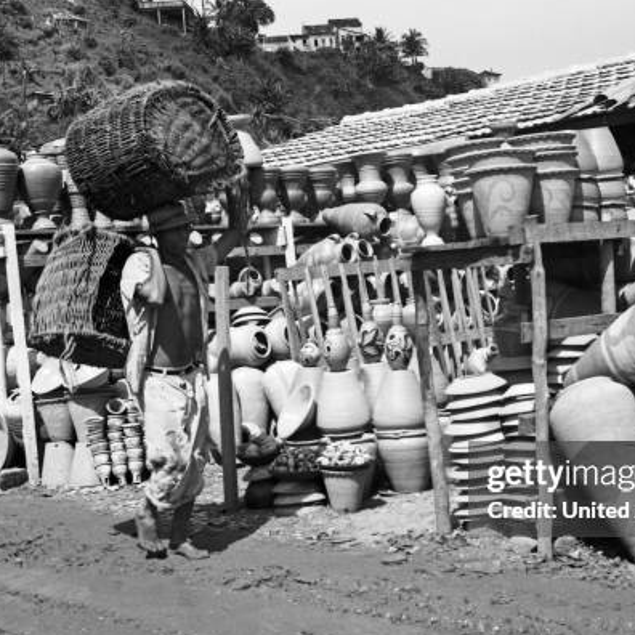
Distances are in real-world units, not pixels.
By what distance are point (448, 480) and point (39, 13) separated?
62.1 metres

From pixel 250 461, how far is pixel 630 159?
19.5 ft

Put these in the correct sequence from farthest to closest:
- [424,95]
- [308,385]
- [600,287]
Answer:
[424,95] > [308,385] > [600,287]

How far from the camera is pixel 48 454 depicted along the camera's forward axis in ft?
26.1

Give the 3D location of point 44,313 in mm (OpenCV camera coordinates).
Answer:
(-1459, -21, 5776)

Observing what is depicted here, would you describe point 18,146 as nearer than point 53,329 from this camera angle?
No

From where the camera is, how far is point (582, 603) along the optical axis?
4.16m

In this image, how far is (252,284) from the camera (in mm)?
9396

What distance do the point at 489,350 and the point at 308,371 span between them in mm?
1184

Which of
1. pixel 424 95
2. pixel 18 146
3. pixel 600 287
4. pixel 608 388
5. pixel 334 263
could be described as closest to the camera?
pixel 608 388

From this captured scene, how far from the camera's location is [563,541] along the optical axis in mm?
4890

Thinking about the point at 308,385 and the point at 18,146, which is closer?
the point at 308,385

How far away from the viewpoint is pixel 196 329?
18.6 feet

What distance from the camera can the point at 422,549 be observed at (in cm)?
518

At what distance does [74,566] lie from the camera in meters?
5.53

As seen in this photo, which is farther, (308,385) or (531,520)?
(308,385)

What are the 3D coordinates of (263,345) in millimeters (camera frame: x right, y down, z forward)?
(-413, 217, 8240)

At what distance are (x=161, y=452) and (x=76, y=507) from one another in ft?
6.64

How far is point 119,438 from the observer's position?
7.66m

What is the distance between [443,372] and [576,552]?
280 cm

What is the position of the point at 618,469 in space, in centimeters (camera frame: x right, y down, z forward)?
(130, 65, 452)

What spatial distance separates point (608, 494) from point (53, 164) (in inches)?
232

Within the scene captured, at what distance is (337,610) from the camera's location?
4.41 meters
